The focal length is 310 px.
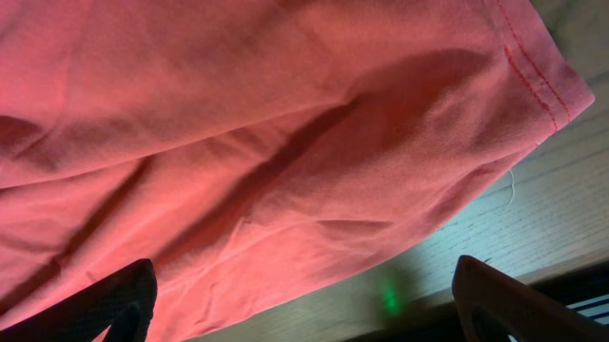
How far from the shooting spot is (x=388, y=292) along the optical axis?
27.4cm

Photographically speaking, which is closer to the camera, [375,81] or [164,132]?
[375,81]

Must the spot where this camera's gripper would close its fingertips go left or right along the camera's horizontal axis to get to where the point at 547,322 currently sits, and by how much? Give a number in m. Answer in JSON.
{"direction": "right", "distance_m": 0.049}

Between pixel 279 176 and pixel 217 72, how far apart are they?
6.7 cm

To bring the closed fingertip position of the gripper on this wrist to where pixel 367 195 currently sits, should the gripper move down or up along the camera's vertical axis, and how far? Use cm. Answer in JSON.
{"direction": "up", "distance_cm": 2.1}

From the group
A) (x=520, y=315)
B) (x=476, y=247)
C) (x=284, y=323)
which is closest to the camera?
(x=520, y=315)

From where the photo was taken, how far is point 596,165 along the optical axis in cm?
18.7

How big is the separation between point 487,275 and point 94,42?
7.65 inches

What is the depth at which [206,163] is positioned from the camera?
197 millimetres

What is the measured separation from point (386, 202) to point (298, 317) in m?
0.192

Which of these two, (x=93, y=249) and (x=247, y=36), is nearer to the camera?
(x=247, y=36)

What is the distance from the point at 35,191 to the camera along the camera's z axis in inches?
8.55

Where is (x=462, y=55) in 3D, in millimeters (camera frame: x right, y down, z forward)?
(77, -55, 147)

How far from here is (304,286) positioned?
0.875ft

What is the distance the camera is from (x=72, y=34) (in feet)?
0.504

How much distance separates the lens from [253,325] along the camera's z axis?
0.317m

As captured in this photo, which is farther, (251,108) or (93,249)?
(93,249)

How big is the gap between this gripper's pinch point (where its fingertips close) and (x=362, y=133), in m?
0.095

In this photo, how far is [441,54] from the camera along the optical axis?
149 millimetres

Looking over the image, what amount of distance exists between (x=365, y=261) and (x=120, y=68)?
0.687 ft

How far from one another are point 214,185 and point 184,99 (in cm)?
6.1

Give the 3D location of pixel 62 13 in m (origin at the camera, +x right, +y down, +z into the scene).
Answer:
(-0.116, -0.076, 0.148)

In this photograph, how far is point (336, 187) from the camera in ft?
0.553

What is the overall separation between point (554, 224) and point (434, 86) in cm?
15.5

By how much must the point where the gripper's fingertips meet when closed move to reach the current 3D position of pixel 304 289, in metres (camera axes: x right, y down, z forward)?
(0.002, 0.070, 0.174)

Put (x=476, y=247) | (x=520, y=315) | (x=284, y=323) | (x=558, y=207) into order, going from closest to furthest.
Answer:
(x=520, y=315)
(x=558, y=207)
(x=476, y=247)
(x=284, y=323)

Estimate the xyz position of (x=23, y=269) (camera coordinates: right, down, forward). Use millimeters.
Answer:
(-248, 89, 272)
